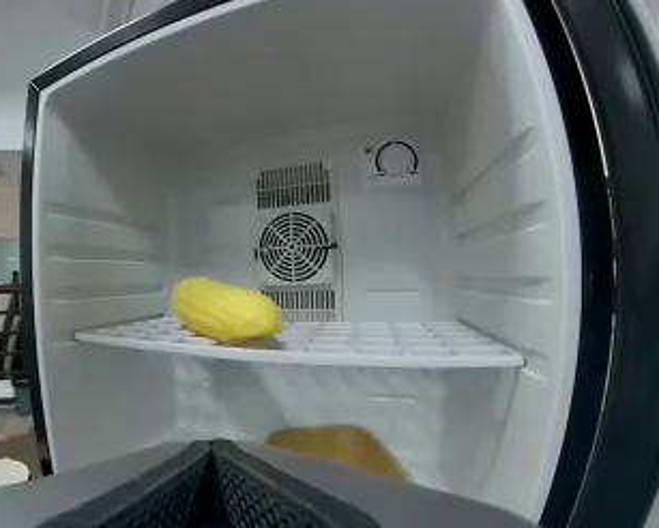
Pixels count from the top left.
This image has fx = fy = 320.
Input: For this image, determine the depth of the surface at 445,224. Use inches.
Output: Somewhere near 14 in.
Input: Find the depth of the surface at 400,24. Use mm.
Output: Roughly 219 mm from the viewpoint.
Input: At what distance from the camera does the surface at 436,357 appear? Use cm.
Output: 21 cm, roughly.
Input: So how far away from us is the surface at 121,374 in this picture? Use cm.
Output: The surface at 121,374 sits about 29 cm away.
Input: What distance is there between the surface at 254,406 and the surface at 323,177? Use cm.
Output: Best guess: 30 cm.
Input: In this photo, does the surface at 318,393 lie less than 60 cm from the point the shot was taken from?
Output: Yes.
